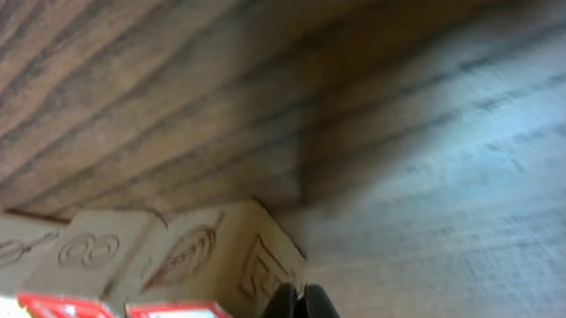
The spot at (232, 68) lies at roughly 0.082 metres from the camera.
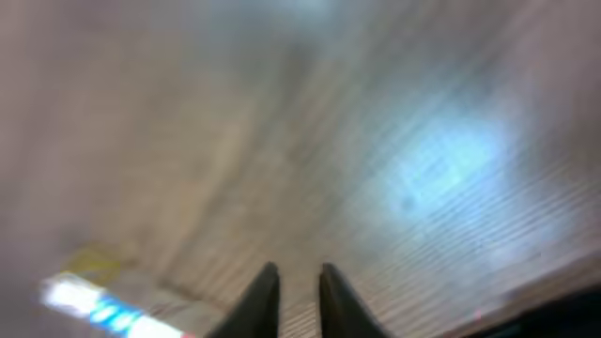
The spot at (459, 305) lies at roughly 0.185 metres from the camera.
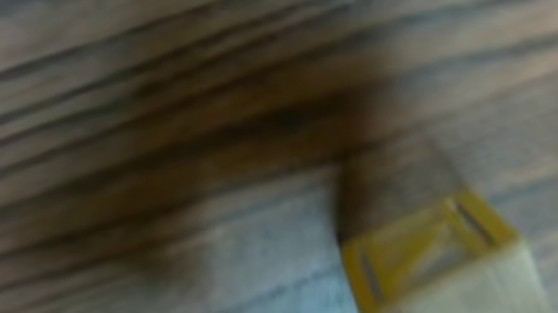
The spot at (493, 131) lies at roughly 0.108 metres from the camera.
